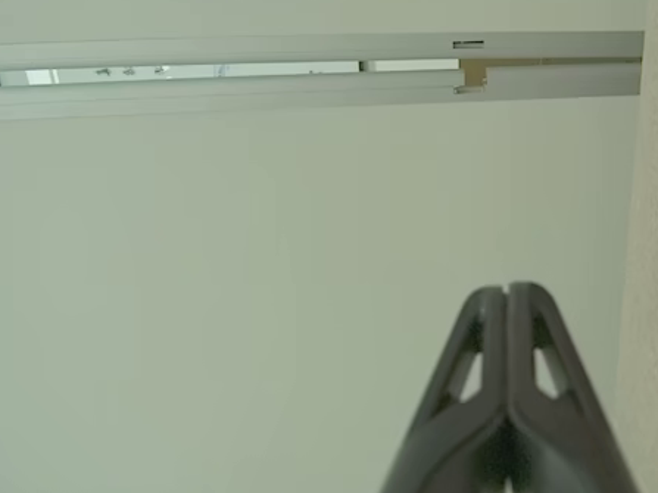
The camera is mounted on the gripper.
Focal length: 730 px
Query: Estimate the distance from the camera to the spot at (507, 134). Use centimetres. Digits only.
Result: 81.2
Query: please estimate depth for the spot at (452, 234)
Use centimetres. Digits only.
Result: 87.5
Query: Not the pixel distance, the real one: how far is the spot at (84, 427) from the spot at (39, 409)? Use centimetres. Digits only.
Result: 5.9
